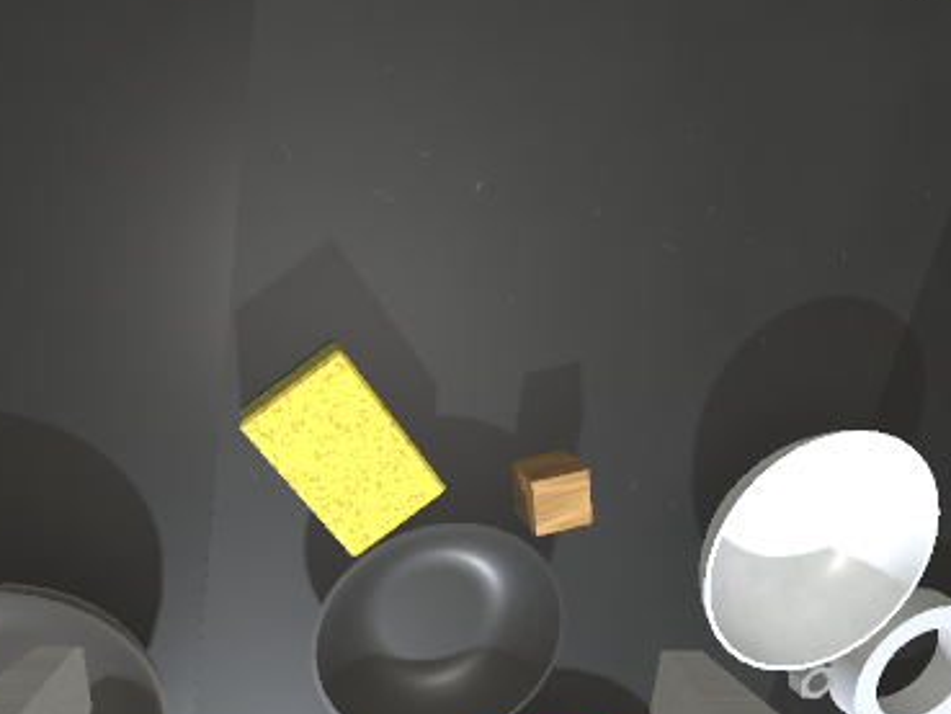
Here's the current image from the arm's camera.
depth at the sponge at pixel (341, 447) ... 33.7 cm
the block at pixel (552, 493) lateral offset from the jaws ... Right by 8.7 cm
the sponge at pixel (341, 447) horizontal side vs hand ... Left
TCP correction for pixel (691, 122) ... Right by 15.5 cm, then up by 10.0 cm
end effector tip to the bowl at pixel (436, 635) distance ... 32.2 cm
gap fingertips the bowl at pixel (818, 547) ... 44.7 cm
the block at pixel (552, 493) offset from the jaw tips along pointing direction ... 25.1 cm
